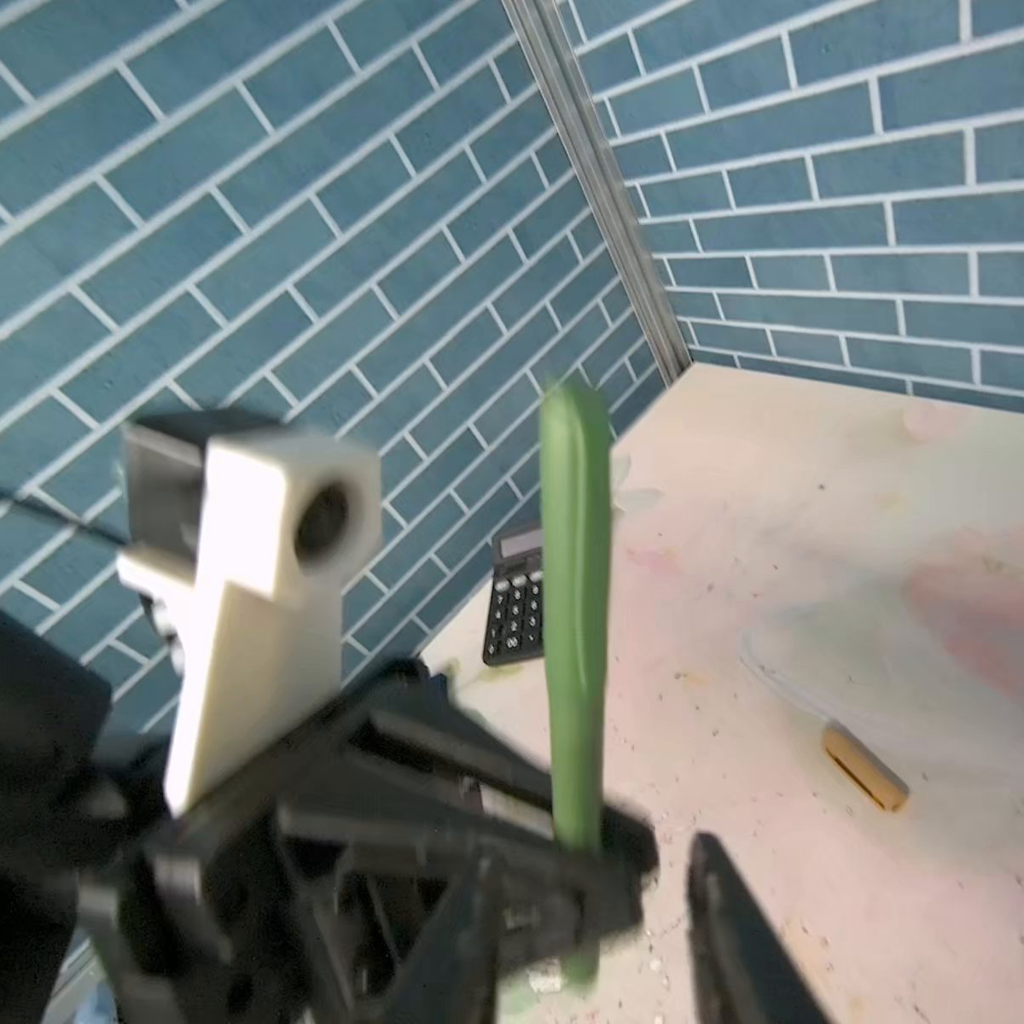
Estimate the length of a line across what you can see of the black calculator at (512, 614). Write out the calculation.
Real size: about 14.0 cm
Endpoints: (511, 533), (513, 662)
Apparent size = sqrt((513 - 511)^2 + (662 - 533)^2) = 129 px
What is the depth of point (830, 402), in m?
0.589
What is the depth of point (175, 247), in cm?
46.0
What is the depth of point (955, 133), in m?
0.386
